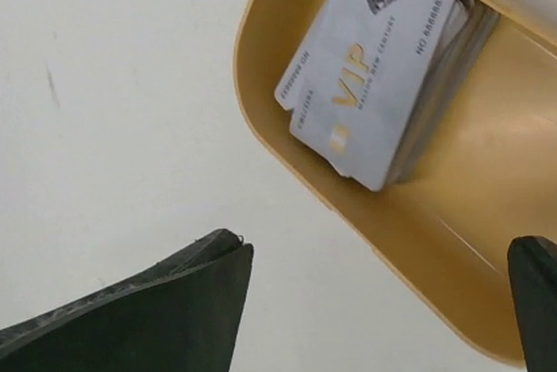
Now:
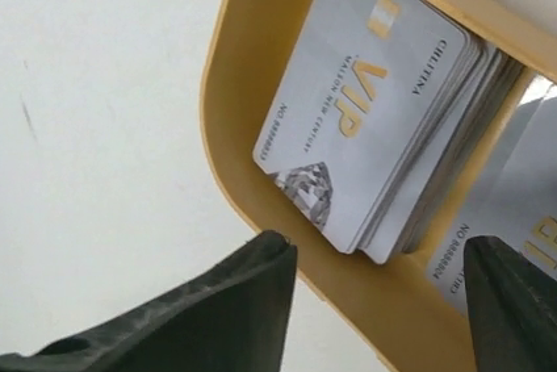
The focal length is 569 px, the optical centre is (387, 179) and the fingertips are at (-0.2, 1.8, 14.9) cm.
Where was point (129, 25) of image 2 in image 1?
out of view
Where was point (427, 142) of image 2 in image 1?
[425, 87]
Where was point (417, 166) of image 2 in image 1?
[417, 111]
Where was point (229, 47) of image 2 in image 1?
[262, 8]
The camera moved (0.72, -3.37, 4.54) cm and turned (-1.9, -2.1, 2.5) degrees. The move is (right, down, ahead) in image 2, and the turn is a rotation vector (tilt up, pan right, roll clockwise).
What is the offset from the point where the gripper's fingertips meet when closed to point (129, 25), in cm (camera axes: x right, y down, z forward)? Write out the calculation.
In image 1: out of view, so can't triangulate
Depth ~ 29.7 cm
Right of the camera = (x - centre x) * depth / focal length = (129 - 387) * 29.7 / 569 = -13.5 cm
Down from the camera = (y - centre y) * depth / focal length = (25 - 179) * 29.7 / 569 = -8.0 cm
From the fingertips = (right, down, depth) - fingertips = (-13.5, -8.0, 29.7) - (-0.2, 1.8, 14.9) = (-13.3, -9.8, 14.8) cm
Between the fingers? no
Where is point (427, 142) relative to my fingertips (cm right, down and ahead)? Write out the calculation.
In image 1: (425, 87)
Lens distortion: small
With the camera's turn undone = (425, 87) rotated by (1.9, 2.1, -2.5) degrees = (442, 65)
Disparity in y = 65 - 142 = -77 px
Pixels from centre = 65 - 179 = -114 px
Depth = (focal length * move down - pixels from centre * move ahead) / disparity = (569 * (-3.37) - (-114) * 4.54) / (-77) = (-1917.53 - (-517.56)) / (-77) = -1399.97 / (-77) = 18.2 cm
Right of the camera = (x - centre x) * depth / focal length = (427 - 387) * 18.2 / 569 = 1.3 cm
Down from the camera = (y - centre y) * depth / focal length = (142 - 179) * 18.2 / 569 = -1.2 cm
From the fingertips = (right, down, depth) - fingertips = (1.3, -1.2, 18.2) - (-0.2, 1.8, 14.9) = (1.5, -3.0, 3.3) cm
Between the fingers? no
